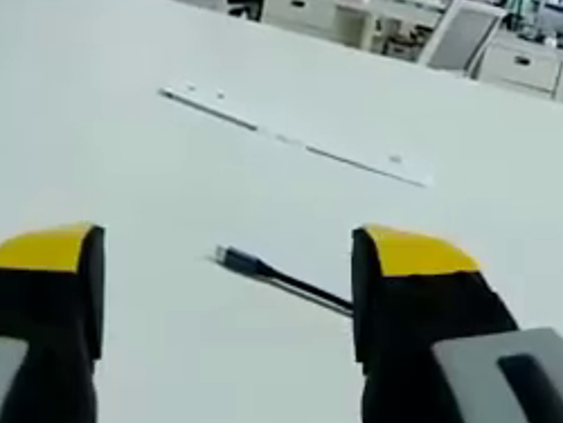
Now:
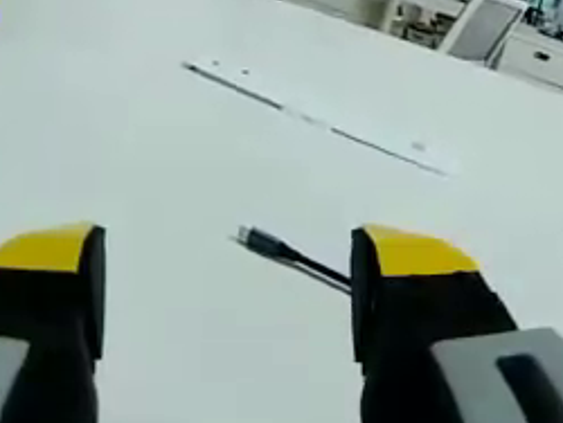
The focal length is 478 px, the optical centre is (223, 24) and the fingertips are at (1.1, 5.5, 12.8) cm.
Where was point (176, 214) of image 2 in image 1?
[154, 236]
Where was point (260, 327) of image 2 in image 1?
[240, 343]
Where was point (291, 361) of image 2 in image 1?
[274, 375]
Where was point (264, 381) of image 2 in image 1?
[247, 395]
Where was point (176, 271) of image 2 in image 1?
[156, 290]
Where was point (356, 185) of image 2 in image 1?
[332, 200]
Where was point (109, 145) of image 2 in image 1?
[86, 170]
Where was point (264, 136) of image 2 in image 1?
[239, 157]
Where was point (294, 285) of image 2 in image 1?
[274, 302]
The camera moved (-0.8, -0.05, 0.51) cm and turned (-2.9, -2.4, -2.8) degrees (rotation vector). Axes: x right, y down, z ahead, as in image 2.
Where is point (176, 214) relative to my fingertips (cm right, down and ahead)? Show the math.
Match in image 1: (154, 236)
Lens distortion: too large to triangulate
Depth ≈ 26.2 cm
Right of the camera ≈ -2.7 cm
Down from the camera ≈ 11.1 cm
Offset = (right, down, depth) - fingertips = (-2.7, 11.1, 26.2) - (1.1, 5.5, 12.8) = (-3.8, 5.6, 13.4) cm
Between the fingers? no
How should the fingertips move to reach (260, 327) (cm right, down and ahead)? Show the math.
Match in image 1: (240, 343)
Lens distortion: too large to triangulate
Depth ≈ 18.6 cm
Right of the camera ≈ 1.7 cm
Down from the camera ≈ 13.9 cm
Offset = (right, down, depth) - fingertips = (1.7, 13.9, 18.6) - (1.1, 5.5, 12.8) = (0.6, 8.4, 5.8) cm
Between the fingers? no
